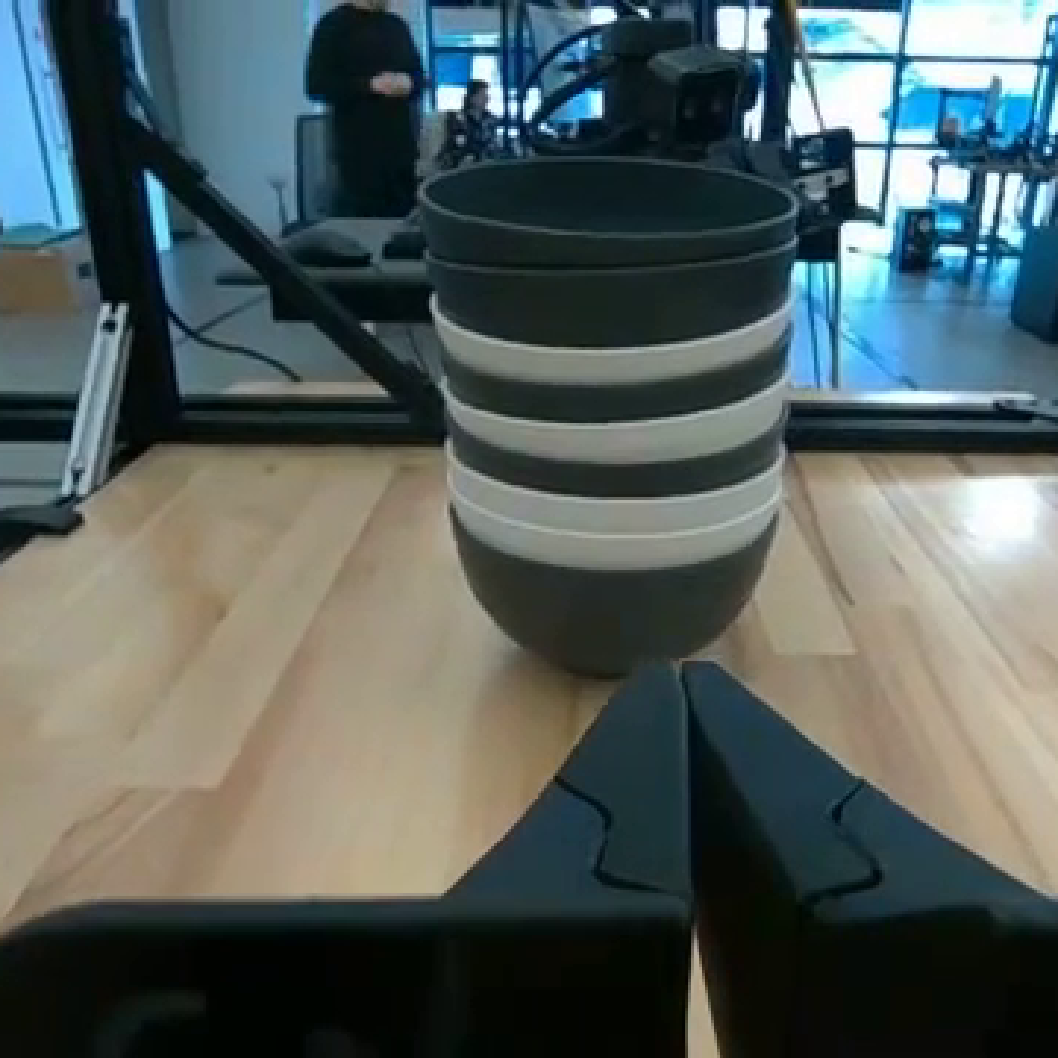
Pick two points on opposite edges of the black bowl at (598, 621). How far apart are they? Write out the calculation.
True size ≈ 11.8 cm
Edge pixels: (475, 592), (748, 600)
Size in the image = √((748 - 475)² + (600 - 592)²) = 273 px
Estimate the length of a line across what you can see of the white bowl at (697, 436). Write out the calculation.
True size ≈ 12.6 cm
Edge pixels: (467, 431), (781, 417)
Size in the image = √((781 - 467)² + (431 - 417)²) = 314 px
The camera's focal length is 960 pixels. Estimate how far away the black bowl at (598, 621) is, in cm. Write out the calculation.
Depth = focal length · true size / size in the image = 960 · 11.8 / 273 = 41.5 cm
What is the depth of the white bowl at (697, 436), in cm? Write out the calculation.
Depth = focal length · true size / size in the image = 960 · 12.6 / 314 = 38.5 cm
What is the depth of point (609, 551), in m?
0.373
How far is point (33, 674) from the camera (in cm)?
43.8
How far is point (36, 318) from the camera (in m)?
4.842
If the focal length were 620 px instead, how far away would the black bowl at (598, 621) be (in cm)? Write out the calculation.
Depth = focal length · true size / size in the image = 620 · 11.8 / 273 = 26.8 cm
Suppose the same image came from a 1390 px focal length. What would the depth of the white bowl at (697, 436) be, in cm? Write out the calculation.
Depth = focal length · true size / size in the image = 1390 · 12.6 / 314 = 55.8 cm
